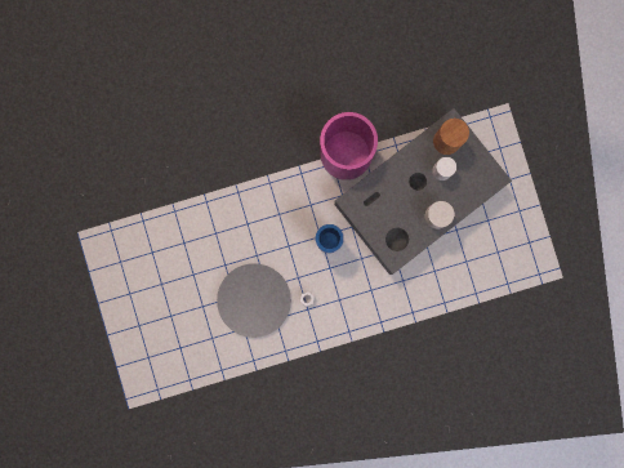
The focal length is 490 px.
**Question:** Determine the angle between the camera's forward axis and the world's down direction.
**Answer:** 6°

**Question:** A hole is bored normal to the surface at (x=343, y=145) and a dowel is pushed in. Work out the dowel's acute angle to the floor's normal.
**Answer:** 0°

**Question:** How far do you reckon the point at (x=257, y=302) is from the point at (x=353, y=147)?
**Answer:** 23.2 centimeters

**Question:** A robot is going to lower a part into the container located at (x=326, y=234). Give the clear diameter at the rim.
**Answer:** 2.5 centimeters

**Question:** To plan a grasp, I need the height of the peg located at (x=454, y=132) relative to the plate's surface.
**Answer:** 3.5 centimeters

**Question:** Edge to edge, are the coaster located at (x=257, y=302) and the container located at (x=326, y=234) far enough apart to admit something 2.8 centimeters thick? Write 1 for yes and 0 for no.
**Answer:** 1

